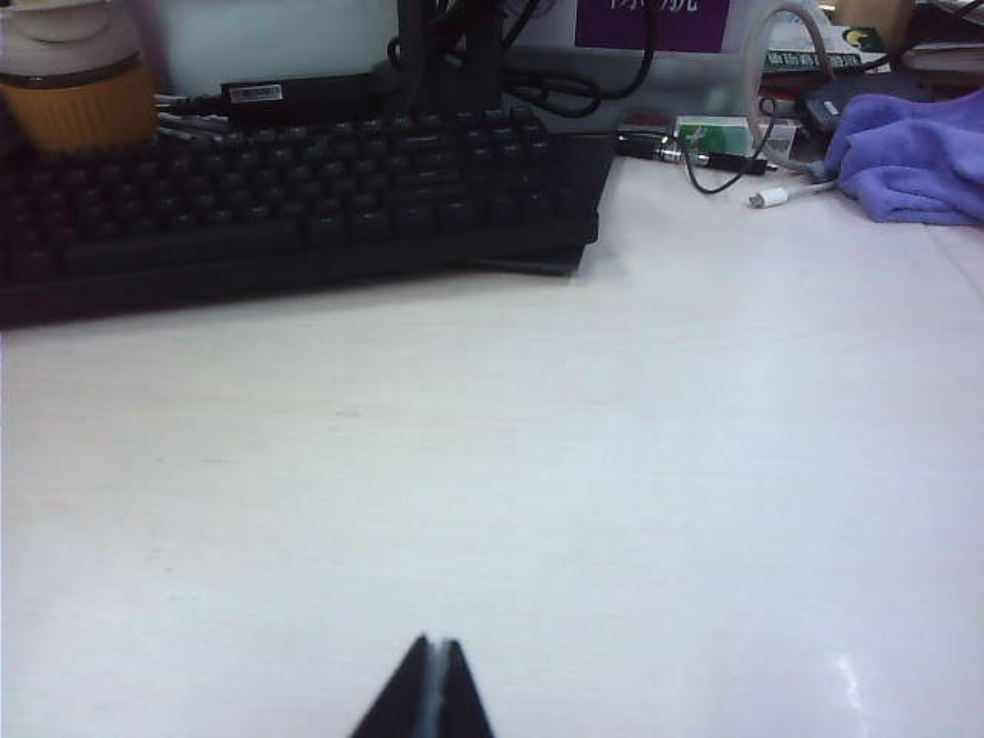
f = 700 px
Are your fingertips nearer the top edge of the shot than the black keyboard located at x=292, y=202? No
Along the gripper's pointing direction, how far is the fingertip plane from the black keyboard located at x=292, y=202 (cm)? 32.0 centimetres
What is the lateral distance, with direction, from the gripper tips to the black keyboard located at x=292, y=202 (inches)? Left: 4.4 inches
